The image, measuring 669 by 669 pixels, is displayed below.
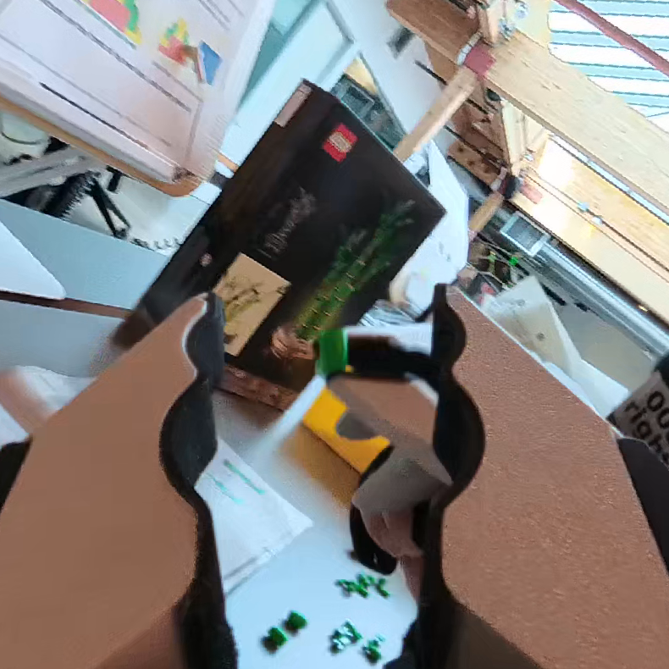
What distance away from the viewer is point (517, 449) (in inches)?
3.57

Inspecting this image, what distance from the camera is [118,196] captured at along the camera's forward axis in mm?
4183

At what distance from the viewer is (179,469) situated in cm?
9.1

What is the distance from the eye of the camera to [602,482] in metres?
0.09

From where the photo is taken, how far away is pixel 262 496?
49.9 cm
